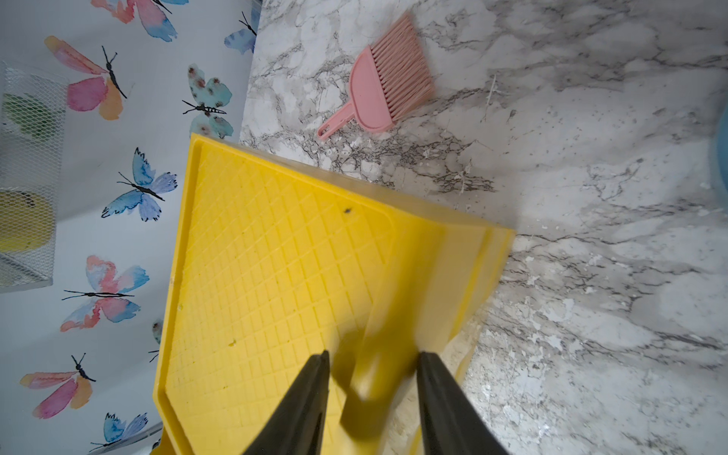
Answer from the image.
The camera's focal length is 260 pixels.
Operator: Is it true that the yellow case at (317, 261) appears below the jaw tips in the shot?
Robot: No.
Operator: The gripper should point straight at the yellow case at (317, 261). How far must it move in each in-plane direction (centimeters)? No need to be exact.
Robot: 2 cm left and 3 cm up.
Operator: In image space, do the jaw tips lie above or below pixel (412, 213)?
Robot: Below.
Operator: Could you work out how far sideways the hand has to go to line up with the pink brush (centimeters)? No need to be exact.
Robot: 3 cm right.
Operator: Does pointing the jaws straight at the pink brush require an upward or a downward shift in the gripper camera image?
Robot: Up.
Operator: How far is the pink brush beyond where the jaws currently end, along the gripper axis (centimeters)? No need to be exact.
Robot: Approximately 32 cm.
